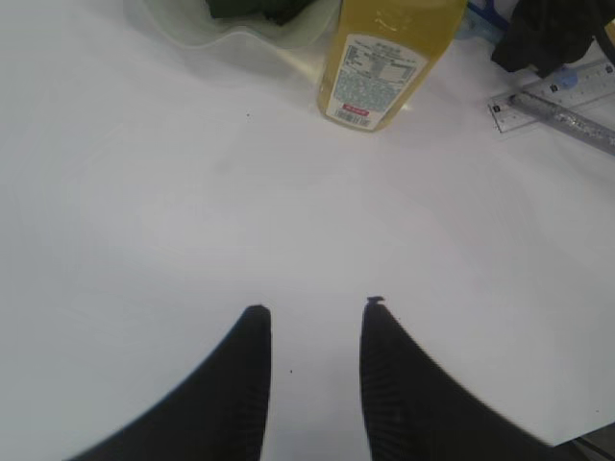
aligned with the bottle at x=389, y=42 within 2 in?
nope
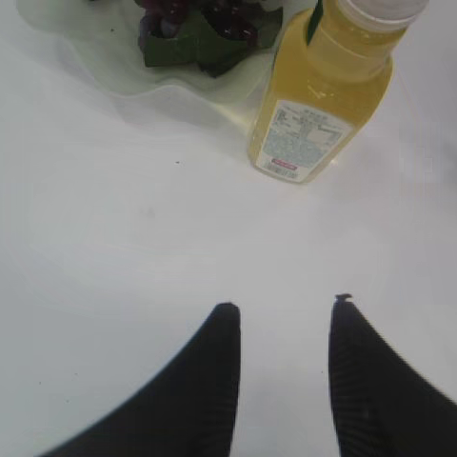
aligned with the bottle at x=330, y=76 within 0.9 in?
nope
